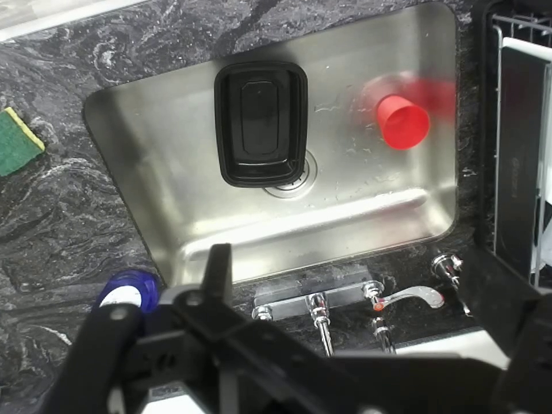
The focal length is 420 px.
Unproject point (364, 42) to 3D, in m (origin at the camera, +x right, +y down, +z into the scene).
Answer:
(0.144, -0.267, 0.690)

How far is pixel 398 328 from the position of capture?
31.93 inches

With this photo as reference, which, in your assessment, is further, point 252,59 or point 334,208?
point 334,208

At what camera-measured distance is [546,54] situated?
0.44 meters

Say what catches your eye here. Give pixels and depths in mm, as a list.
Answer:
- red cup (403,121): 678 mm
- sponge (4,143): 600 mm
- steel sink (163,138): 758 mm
- black box (261,124): 757 mm

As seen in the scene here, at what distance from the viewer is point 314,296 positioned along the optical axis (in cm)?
80.9

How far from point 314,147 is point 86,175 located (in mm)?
394

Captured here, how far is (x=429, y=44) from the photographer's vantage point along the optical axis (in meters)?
0.66

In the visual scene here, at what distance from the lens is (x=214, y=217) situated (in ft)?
2.82

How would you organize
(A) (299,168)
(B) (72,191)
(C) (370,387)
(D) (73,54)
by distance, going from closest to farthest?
1. (C) (370,387)
2. (D) (73,54)
3. (B) (72,191)
4. (A) (299,168)

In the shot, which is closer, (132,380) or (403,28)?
(132,380)

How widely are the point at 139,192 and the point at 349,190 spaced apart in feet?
1.32

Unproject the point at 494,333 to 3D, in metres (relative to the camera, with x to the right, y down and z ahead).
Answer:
(0.071, 0.041, 0.137)

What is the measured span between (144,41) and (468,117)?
1.533 ft

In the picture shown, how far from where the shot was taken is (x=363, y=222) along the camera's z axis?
2.792ft

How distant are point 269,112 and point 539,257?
1.547 ft

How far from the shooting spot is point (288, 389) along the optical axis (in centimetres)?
7.8

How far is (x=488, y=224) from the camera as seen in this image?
0.71 meters
